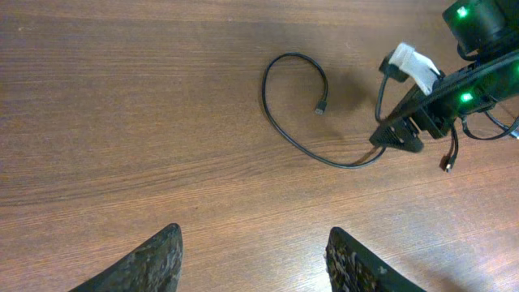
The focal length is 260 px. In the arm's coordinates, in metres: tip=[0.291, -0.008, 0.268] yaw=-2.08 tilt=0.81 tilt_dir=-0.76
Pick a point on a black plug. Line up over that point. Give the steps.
Black plug: at (321, 105)
Going straight down, the gripper lands at: (206, 236)
Offset right in the image ≈ 0.185 m
Offset up in the image ≈ 0.220 m
Image right, in the arm's axes = (cos(yaw), sin(yaw)) = (cos(-2.08), sin(-2.08)) = (-0.487, -0.873)
Image up, in the arm's axes = (-sin(yaw), cos(yaw)) = (0.873, -0.487)
Move = offset right × image right + offset up × image up = 0.185 × (-0.487, -0.873) + 0.220 × (0.873, -0.487) = (0.102, -0.269) m
Target = tip + move = (0.291, -0.008) + (0.102, -0.269) = (0.393, -0.277) m
Length of the move = √(0.102² + (-0.269)²) = 0.288 m
Already lined up (within 0.02 m)? 0.288 ≥ 0.02, so no
